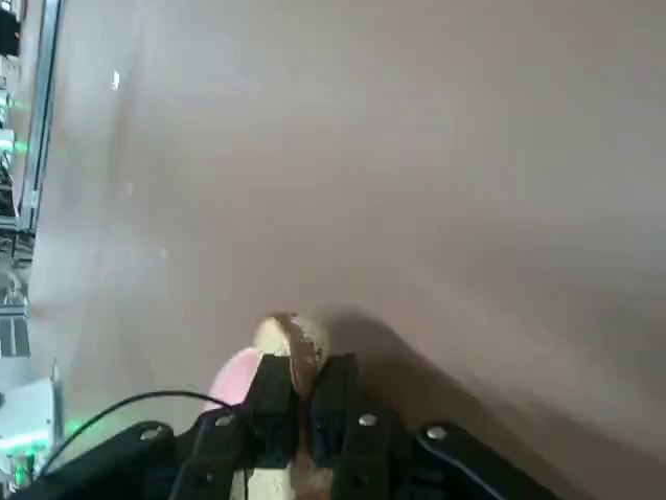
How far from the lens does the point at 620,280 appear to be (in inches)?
5.30

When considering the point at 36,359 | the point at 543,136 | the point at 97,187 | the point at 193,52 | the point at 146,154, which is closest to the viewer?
the point at 543,136

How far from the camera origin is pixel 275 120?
300 millimetres

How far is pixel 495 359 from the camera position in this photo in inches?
6.51

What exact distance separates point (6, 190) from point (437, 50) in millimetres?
3345

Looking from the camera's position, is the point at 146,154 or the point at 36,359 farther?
the point at 36,359

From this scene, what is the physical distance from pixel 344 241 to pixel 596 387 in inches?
5.53

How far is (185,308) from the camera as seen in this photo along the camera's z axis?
401mm

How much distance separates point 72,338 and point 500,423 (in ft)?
2.89

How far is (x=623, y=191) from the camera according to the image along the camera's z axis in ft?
0.45

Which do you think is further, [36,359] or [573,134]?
[36,359]

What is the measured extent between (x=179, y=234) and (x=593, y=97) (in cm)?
38.2

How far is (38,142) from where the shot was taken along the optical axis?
180.2cm

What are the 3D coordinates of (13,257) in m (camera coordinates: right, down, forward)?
(-3.781, 0.094, 4.760)

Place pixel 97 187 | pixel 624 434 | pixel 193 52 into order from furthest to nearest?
1. pixel 97 187
2. pixel 193 52
3. pixel 624 434

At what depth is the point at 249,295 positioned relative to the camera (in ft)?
1.03

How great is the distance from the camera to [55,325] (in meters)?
0.96

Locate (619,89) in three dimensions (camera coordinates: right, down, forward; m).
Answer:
(0.099, -0.056, 0.139)

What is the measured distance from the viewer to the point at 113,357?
0.58 meters

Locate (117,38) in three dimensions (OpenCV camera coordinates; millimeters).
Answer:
(-362, -356, 680)

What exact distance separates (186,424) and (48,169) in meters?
1.18

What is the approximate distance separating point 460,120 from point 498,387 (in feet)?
0.39

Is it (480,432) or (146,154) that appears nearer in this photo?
(480,432)
